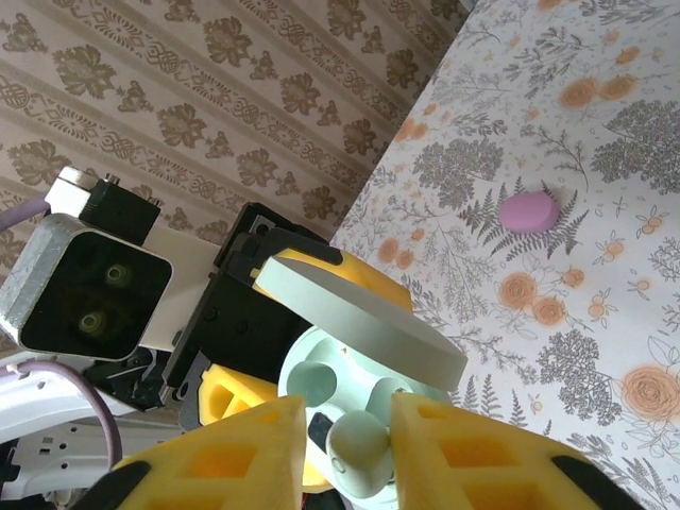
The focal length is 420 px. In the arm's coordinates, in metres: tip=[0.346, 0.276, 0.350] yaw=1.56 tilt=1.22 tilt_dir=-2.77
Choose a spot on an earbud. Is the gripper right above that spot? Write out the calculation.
Earbud: at (359, 452)
Spot straight below the gripper: (352, 413)
Gap right in the image ≈ 0.001 m
Gap up in the image ≈ -0.008 m
Image right, in the arm's axes = (cos(yaw), sin(yaw)) = (cos(1.56), sin(1.56)) = (0.011, 1.000)
Image up, in the arm's axes = (-sin(yaw), cos(yaw)) = (-1.000, 0.011)
Move = gap right × image right + gap up × image up = 0.001 × (0.011, 1.000) + (-0.008) × (-1.000, 0.011) = (0.008, 0.001) m
Target = tip + move = (0.346, 0.276) + (0.008, 0.001) = (0.354, 0.277) m
Distance to move = √(0.008² + 0.001²) = 0.008 m
Lined up (within 0.02 m)? 0.008 < 0.02, so yes
